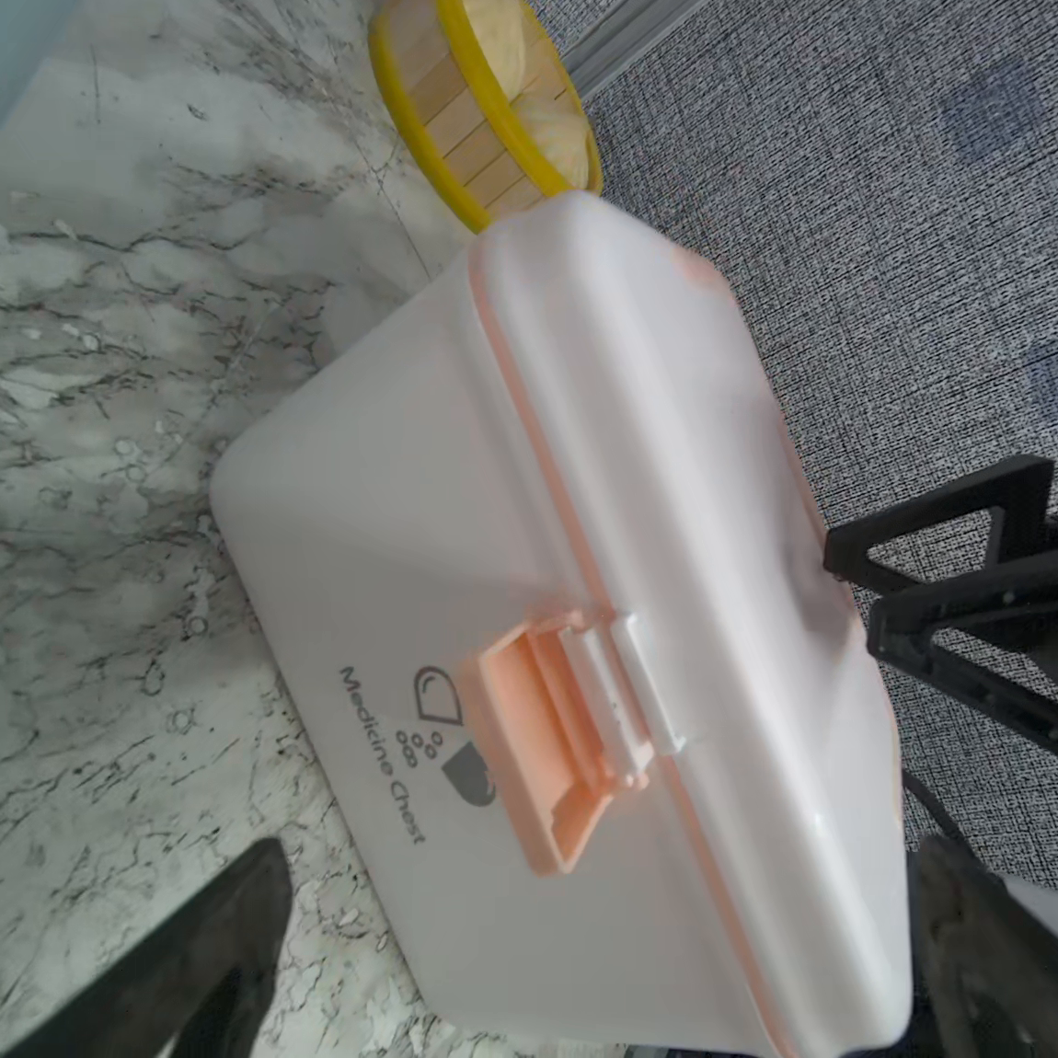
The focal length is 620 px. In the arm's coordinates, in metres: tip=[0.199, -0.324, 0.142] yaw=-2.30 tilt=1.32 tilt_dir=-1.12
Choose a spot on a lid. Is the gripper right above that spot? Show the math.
Lid: pixel (710, 687)
Where the gripper would land: (147, 921)
Gap right in the image ≈ 0.034 m
Gap up in the image ≈ 0.036 m
Image right, in the arm's axes = (cos(yaw), sin(yaw)) = (cos(-2.30), sin(-2.30)) = (-0.666, -0.746)
Image up, in the arm's axes = (-sin(yaw), cos(yaw)) = (0.746, -0.666)
Move = gap right × image right + gap up × image up = 0.034 × (-0.666, -0.746) + 0.036 × (0.746, -0.666) = (0.004, -0.049) m
Target = tip + move = (0.199, -0.324) + (0.004, -0.049) = (0.203, -0.373) m
Distance to move = √(0.004² + (-0.049)²) = 0.049 m
Lined up (within 0.02 m)? 0.049 ≥ 0.02, so no
